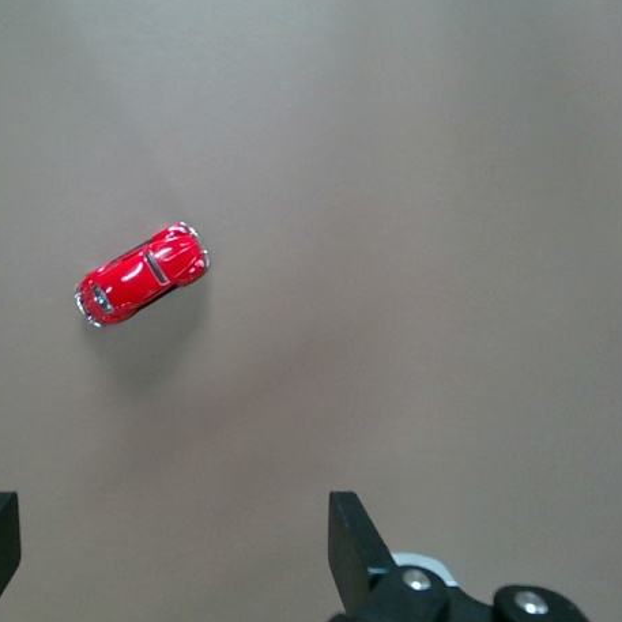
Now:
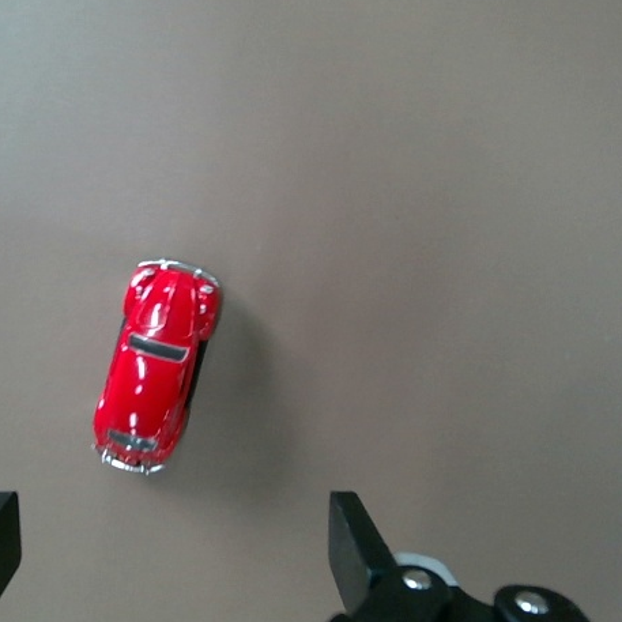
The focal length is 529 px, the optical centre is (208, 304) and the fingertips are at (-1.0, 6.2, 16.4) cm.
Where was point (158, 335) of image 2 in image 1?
[160, 262]
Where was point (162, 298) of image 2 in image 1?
[176, 247]
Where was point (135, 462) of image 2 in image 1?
[89, 312]
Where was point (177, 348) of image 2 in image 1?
[164, 277]
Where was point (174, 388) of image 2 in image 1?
[143, 295]
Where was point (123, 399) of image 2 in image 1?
[113, 276]
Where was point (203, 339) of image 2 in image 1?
[177, 284]
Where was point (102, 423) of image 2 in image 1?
[91, 279]
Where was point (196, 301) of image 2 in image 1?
[192, 264]
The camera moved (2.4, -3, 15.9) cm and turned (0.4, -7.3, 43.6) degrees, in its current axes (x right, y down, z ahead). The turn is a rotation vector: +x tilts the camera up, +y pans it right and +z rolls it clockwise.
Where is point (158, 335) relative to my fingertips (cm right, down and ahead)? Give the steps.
In image 1: (160, 262)
Lens distortion: small
With the camera's turn undone = (160, 262) rotated by (-0.4, 7.3, -43.6) degrees = (207, 286)
Parallax in x = 207 - 158 = 49 px
Pixels from centre = 207 - 208 = -1 px
Depth = (focal length × move right - pixels from centre × move ahead) / parallax = (529 × 2.4 - (-1) × 15.9) / 49 = (1269.6 - (-15.9)) / 49 = 1285.5 / 49 = 26.2 cm
Right of the camera = (x - centre x) × depth / focal length = (158 - 208) × 26.2 / 529 = -2.5 cm
Down from the camera = (y - centre y) × depth / focal length = (335 - 304) × 26.2 / 529 = 1.5 cm
Offset = (right, down, depth) - fingertips = (-2.5, 1.5, 26.2) - (-1.0, 6.2, 16.4) = (-1.5, -4.7, 9.8) cm
Between the fingers? no
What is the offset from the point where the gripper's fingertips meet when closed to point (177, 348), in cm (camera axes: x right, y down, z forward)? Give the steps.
In image 1: (164, 277)
Lens distortion: small
With the camera's turn undone = (164, 277) rotated by (-0.4, 7.3, -43.6) degrees = (220, 294)
Parallax in y = 294 - 348 = -54 px
Pixels from centre = 294 - 304 = -10 px
Depth = (focal length × move down - pixels from centre × move ahead) / parallax = (529 × (-3) - (-10) × 15.9) / (-54) = (-1587 - (-159)) / (-54) = -1428 / (-54) = 26.4 cm
Right of the camera = (x - centre x) × depth / focal length = (177 - 208) × 26.4 / 529 = -1.5 cm
Down from the camera = (y - centre y) × depth / focal length = (348 - 304) × 26.4 / 529 = 2.2 cm
Offset = (right, down, depth) - fingertips = (-1.5, 2.2, 26.4) - (-1.0, 6.2, 16.4) = (-0.5, -4.0, 10.0) cm
Between the fingers? no
